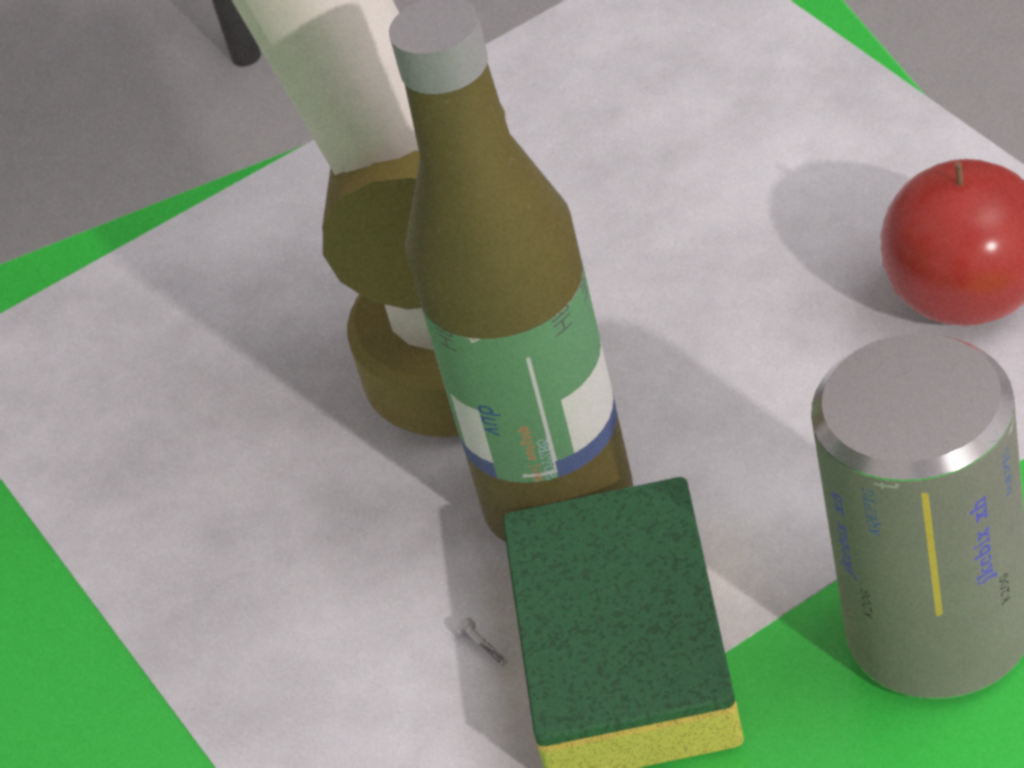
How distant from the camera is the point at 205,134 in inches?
93.03

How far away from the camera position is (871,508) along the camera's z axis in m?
0.86

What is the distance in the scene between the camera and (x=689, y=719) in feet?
3.01

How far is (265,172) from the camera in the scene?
1209 millimetres

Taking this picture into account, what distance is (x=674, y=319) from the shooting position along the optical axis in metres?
1.09

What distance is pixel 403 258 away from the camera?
1.00 m

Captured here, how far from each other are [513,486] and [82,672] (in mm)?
182

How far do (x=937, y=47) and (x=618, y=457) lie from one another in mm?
1329

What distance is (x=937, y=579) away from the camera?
881 mm

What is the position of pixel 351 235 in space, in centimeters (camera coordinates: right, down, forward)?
(-6.0, -5.6, 99.6)

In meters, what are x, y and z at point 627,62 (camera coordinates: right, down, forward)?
(0.053, -0.147, 1.215)

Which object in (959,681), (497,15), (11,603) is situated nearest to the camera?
(959,681)

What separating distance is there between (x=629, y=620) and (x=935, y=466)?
0.15 metres

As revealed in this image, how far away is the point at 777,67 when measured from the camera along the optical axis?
119.2 cm

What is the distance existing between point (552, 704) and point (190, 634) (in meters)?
0.17

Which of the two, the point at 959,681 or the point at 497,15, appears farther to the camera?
the point at 497,15

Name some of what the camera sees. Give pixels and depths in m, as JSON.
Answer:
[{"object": "sponge", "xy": [620, 629], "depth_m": 0.942}, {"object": "bottle", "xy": [501, 282], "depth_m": 0.916}]

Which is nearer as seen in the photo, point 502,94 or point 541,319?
point 541,319
